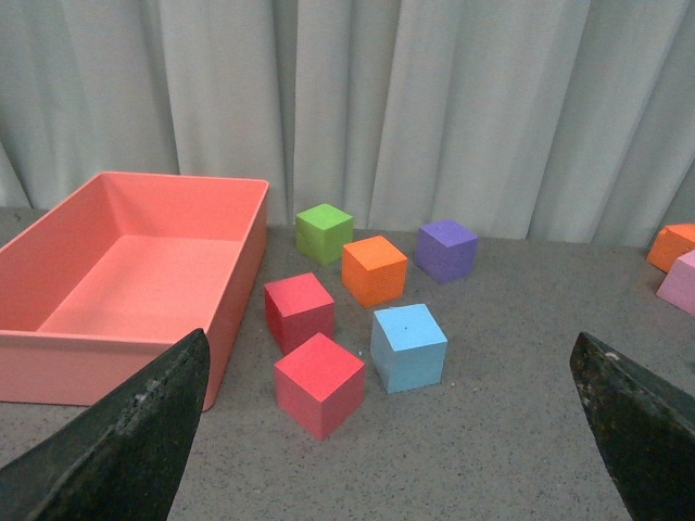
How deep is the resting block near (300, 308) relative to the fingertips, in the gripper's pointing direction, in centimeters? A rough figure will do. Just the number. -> 29
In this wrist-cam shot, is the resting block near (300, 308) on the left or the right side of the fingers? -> left
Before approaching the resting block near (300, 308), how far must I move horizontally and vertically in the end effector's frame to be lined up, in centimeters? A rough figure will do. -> left by 6, then down by 20
